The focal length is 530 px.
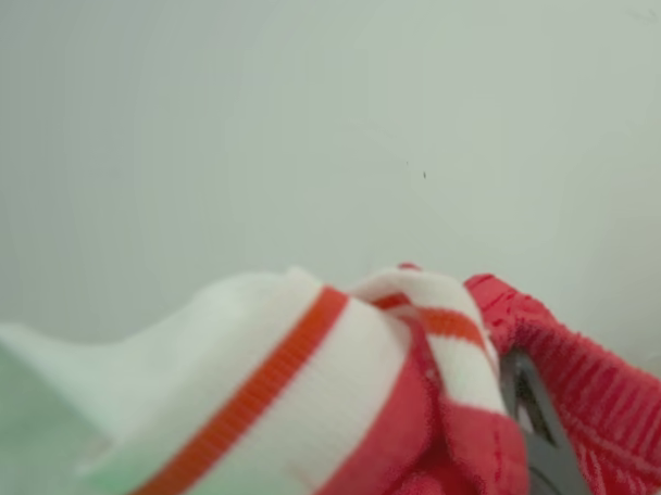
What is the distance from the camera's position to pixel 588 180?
81.1cm

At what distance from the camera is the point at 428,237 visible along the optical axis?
0.74 metres

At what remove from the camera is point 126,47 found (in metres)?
0.59

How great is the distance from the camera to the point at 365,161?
2.281 feet

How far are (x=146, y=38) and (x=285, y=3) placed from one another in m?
0.15

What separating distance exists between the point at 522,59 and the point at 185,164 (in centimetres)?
46.3

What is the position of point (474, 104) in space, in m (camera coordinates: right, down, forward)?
(0.195, -0.196, 0.731)

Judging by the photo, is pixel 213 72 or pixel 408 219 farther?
pixel 408 219

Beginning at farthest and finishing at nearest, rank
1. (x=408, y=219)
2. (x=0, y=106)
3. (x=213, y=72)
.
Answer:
(x=408, y=219)
(x=213, y=72)
(x=0, y=106)

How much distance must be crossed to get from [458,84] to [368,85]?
0.13 meters

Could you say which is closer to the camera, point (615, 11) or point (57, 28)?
point (57, 28)

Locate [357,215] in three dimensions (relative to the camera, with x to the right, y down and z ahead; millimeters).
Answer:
(36, -40, 703)

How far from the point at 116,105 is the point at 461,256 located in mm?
444

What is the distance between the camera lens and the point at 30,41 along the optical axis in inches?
21.53

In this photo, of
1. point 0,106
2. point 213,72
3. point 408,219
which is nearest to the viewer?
point 0,106

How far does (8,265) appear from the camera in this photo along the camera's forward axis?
21.16 inches

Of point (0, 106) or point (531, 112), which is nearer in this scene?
point (0, 106)

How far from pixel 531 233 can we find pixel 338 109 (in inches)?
13.74

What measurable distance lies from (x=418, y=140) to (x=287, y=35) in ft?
0.64

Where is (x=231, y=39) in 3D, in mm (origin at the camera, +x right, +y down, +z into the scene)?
(-95, -211, 619)

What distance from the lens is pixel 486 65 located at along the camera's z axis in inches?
28.55

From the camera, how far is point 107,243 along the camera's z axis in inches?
23.61

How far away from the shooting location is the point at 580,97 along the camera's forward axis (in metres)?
0.78
